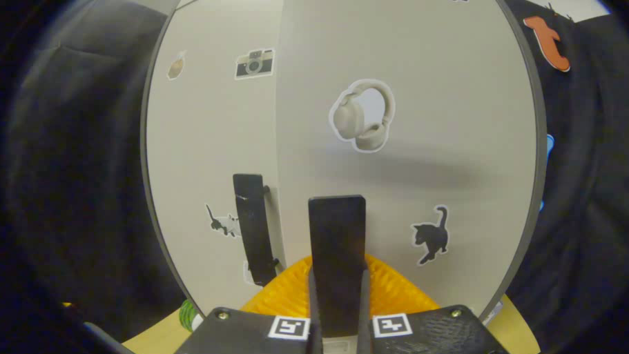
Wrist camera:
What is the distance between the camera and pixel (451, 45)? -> Roughly 119 millimetres.
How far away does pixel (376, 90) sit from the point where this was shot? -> Roughly 143 millimetres.
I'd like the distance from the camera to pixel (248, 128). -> Roughly 218 millimetres.
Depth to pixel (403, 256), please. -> Roughly 171 millimetres.
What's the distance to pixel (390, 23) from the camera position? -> Roughly 126 millimetres.
